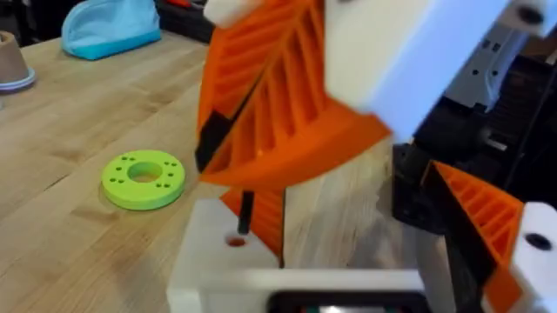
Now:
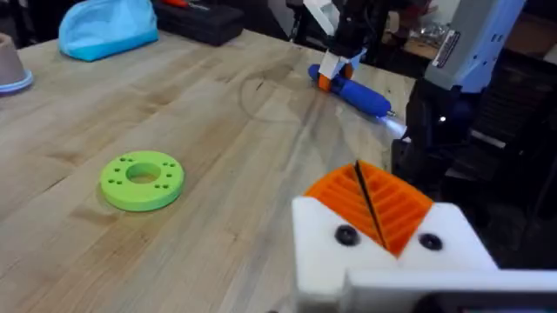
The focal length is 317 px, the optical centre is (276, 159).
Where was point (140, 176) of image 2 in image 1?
[142, 174]
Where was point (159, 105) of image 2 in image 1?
[161, 104]
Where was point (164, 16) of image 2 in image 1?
[166, 16]
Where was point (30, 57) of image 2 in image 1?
[32, 56]
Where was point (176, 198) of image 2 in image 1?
[177, 197]
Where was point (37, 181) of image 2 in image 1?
[39, 179]
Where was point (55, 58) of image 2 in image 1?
[57, 57]
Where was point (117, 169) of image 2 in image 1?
[118, 168]
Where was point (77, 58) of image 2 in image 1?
[80, 57]
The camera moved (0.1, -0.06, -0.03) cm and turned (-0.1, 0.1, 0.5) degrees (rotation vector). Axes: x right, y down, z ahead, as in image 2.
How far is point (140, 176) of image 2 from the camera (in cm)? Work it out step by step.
Match in image 1: (142, 174)
Lens distortion: small
Without the rotation = (142, 174) rotated by (0.1, -0.1, -0.5) degrees = (141, 175)
Shift in x = 141 - 140 = 1 px, too small to triangulate
Estimated depth ~ 37.9 cm
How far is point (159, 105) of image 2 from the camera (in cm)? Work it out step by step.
Match in image 1: (161, 104)
Lens distortion: small
Without the rotation = (161, 104) rotated by (0.1, -0.1, -0.5) degrees = (160, 104)
Shift in x = 160 - 159 = 1 px, too small to triangulate
Estimated depth ~ 52.0 cm
